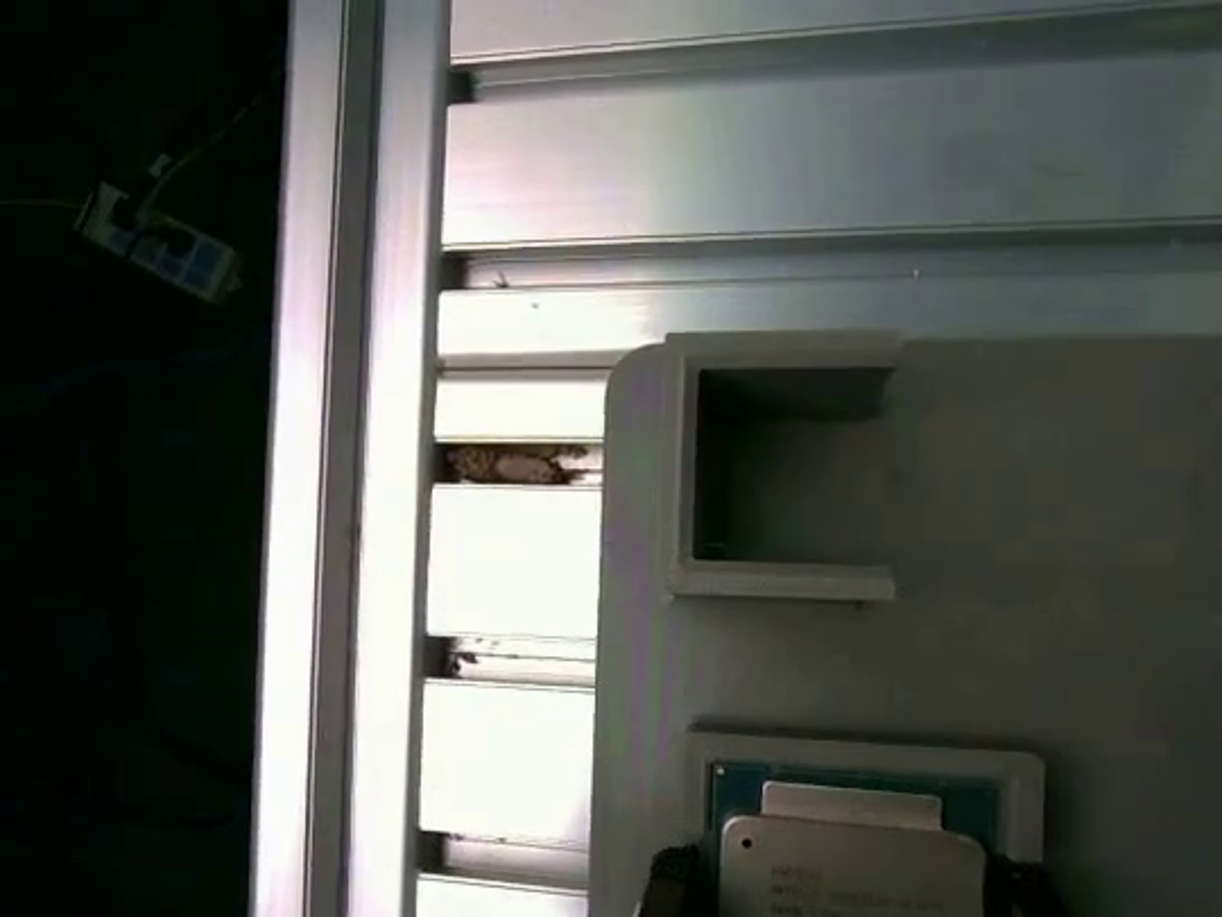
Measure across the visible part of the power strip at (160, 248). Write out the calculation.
Physical size: about 6.6 cm
Edges: (149, 270), (175, 220)
Size in pixels = sqrt((175 - 149)^2 + (270 - 220)^2) = 56 px
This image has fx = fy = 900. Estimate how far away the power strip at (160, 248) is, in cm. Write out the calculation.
Distance from the camera = focal length * physical size / size in pixels = 900 * 6.6 / 56 = 106.1 cm
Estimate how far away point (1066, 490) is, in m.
0.150
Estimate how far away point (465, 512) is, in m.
0.180
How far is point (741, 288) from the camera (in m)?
0.170
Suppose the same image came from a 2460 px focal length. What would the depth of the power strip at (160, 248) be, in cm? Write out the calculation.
Distance from the camera = focal length * physical size / size in pixels = 2460 * 6.6 / 56 = 289.9 cm
